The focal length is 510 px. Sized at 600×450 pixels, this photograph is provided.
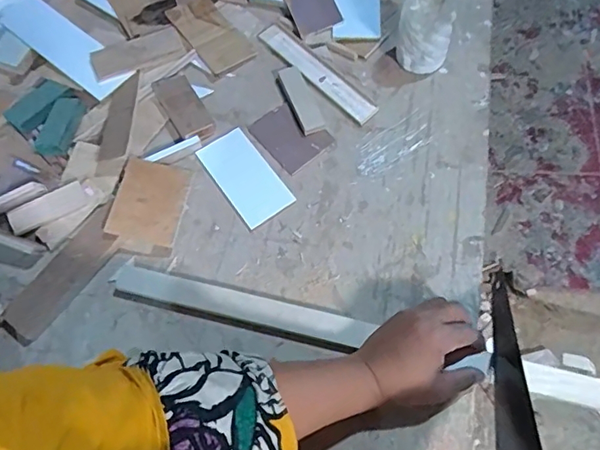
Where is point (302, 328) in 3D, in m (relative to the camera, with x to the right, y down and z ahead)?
(0.002, 0.107, 0.526)

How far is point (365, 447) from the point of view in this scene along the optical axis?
0.483 metres

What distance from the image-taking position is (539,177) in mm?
1208

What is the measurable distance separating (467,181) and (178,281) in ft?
1.144

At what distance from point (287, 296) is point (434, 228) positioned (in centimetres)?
18.2

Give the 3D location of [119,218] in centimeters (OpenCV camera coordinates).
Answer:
(-20.3, -0.8, 57.0)

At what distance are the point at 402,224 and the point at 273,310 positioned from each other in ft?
0.577

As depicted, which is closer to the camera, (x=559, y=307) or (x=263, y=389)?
(x=263, y=389)

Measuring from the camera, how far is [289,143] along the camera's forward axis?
0.623 meters

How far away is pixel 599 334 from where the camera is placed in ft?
3.730

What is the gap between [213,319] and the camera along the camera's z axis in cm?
54.5

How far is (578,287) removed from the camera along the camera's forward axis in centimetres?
109.3

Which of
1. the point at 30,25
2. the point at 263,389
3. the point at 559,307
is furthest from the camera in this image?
the point at 559,307

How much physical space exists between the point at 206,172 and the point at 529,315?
883 millimetres

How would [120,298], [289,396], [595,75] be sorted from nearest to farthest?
[289,396] < [120,298] < [595,75]

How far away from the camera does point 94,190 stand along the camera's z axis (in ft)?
1.961

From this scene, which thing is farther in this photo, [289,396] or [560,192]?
[560,192]

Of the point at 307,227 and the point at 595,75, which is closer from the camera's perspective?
the point at 307,227

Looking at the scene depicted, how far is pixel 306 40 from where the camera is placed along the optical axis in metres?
0.680

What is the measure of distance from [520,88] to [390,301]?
100.2cm

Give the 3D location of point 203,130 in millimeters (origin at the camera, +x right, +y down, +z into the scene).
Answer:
(-119, -117, 628)

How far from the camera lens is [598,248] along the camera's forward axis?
1113 millimetres

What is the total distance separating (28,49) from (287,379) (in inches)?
22.22
